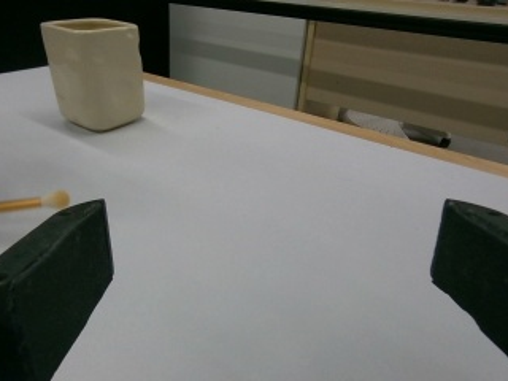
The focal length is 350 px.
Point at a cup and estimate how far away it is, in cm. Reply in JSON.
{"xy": [91, 43], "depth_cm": 33.8}
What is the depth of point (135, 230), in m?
0.245
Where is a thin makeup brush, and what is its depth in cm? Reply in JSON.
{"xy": [54, 200], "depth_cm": 24.6}
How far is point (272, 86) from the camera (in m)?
1.590
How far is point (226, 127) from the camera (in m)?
0.419
